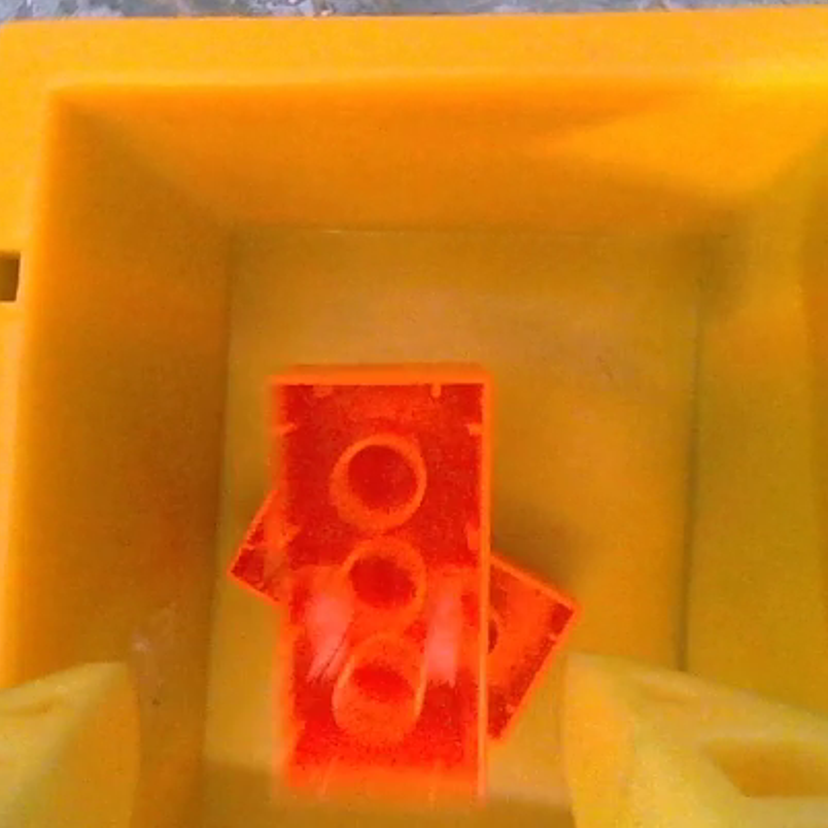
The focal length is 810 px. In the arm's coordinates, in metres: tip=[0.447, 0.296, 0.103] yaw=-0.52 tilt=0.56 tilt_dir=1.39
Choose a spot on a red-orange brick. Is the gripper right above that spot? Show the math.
Red-orange brick: at (380, 557)
Spot straight below the gripper: (391, 635)
Offset right in the picture ≈ -0.002 m
Offset up in the picture ≈ 0.013 m
Picture right, in the arm's axes = (cos(yaw), sin(yaw)) = (cos(-0.52), sin(-0.52)) = (0.868, -0.497)
Picture up, in the arm's axes = (-sin(yaw), cos(yaw)) = (0.497, 0.868)
Move = offset right · picture right + offset up · picture up = -0.002 · (0.868, -0.497) + 0.013 · (0.497, 0.868) = (0.005, 0.012) m
Goal = tip + move = (0.447, 0.296) + (0.005, 0.012) = (0.452, 0.308) m
Length of the move = √(0.005² + 0.012²) = 0.013 m
Lined up (within 0.02 m)? 0.013 < 0.02, so yes
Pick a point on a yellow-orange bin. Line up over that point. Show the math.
Yellow-orange bin: at (114, 309)
Spot straight below the gripper: (391, 635)
Offset right in the picture ≈ -0.040 m
Offset up in the picture ≈ 0.052 m
Picture right, in the arm's axes = (cos(yaw), sin(yaw)) = (cos(-0.52), sin(-0.52)) = (0.868, -0.497)
Picture up, in the arm's axes = (-sin(yaw), cos(yaw)) = (0.497, 0.868)
Move = offset right · picture right + offset up · picture up = -0.040 · (0.868, -0.497) + 0.052 · (0.497, 0.868) = (-0.009, 0.065) m
Goal = tip + move = (0.447, 0.296) + (-0.009, 0.065) = (0.438, 0.361) m
Length of the move = √((-0.009)² + 0.065²) = 0.066 m
Lined up already (within 0.02 m)? 0.066 ≥ 0.02, so no
